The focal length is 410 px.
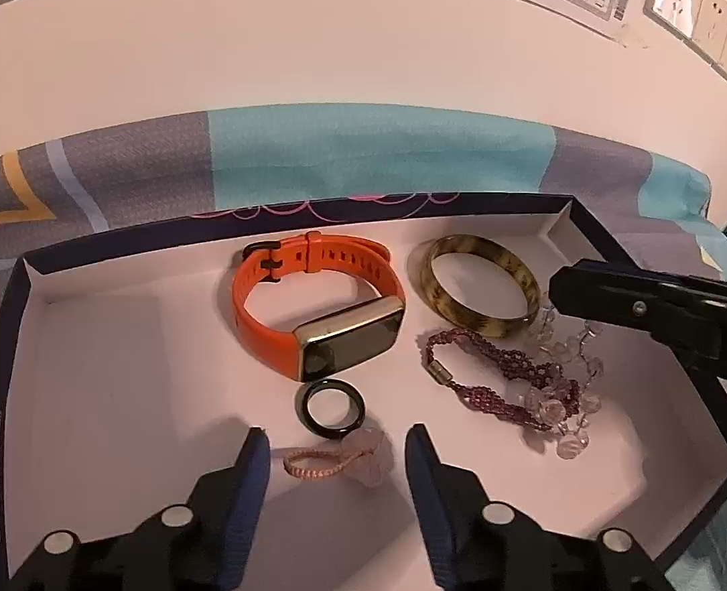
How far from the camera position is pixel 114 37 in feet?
0.508

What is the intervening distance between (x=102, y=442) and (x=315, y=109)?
0.203 meters

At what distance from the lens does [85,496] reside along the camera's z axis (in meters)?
0.098

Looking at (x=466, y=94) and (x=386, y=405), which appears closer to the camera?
(x=386, y=405)

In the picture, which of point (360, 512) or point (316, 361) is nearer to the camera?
point (360, 512)

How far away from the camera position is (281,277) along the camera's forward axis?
0.179m

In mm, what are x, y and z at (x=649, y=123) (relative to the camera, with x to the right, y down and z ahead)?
(305, -189, 332)

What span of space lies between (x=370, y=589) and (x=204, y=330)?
11.1 cm

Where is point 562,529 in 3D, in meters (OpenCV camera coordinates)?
(0.075, 0.083, 0.120)

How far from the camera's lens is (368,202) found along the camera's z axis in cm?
18.4

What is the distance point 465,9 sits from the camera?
0.212m

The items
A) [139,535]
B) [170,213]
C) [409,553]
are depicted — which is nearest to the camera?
[139,535]

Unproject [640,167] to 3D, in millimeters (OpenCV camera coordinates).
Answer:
(291, -140, 346)

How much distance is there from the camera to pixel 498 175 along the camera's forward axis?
0.945 feet

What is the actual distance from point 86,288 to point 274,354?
0.301 ft

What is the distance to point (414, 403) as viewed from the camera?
14.8 centimetres

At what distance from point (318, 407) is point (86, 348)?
3.73 inches

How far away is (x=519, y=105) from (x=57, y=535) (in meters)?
0.347

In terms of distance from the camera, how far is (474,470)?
133 mm

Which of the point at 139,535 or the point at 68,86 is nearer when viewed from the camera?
the point at 139,535

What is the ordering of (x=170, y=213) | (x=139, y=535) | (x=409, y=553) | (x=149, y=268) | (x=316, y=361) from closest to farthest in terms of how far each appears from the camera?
(x=139, y=535)
(x=409, y=553)
(x=316, y=361)
(x=149, y=268)
(x=170, y=213)

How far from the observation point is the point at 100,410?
120 mm

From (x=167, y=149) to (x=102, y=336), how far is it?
10.9 cm
